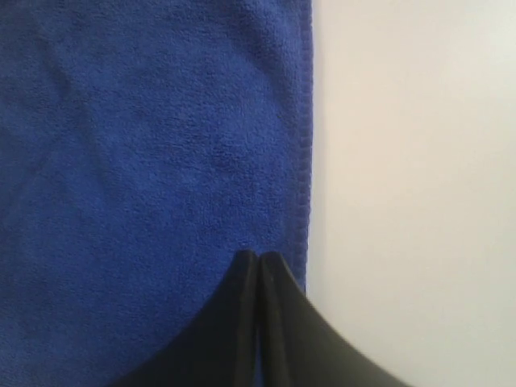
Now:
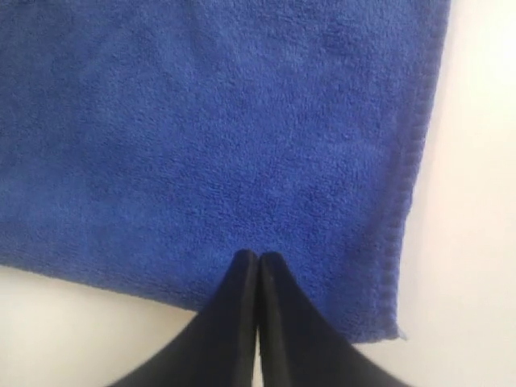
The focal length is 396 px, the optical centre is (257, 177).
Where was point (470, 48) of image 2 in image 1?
[337, 146]
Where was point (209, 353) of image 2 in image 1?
on the gripper
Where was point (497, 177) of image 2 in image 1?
[381, 260]
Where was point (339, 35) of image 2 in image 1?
[224, 154]
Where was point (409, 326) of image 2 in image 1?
out of view
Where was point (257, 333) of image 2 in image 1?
on the gripper
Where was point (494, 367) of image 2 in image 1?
out of view
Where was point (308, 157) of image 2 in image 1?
[210, 269]
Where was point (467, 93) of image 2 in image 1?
[341, 186]
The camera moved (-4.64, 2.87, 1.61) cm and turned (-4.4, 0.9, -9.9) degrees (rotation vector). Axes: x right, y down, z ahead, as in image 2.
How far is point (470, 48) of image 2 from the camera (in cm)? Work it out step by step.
In image 1: (337, 146)
Lens distortion: small
Corrected for the turn = (337, 146) rotated by (4.4, -0.9, 9.9) degrees = (338, 129)
Shift in x = 338 − 470 = -132 px
Pixels from centre = 338 − 257 = 81 px
Depth = (focal length × move right − pixels from centre × move ahead) / shift = (396 × (-4.64) − 81 × 1.61) / (-132) = (-1837.44 − 130.41) / (-132) = -1967.85 / (-132) = 14.9 cm
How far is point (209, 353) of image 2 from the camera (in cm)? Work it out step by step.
In image 1: it moves with the camera, so can't triangulate
Depth by eye ≈ 6.7 cm
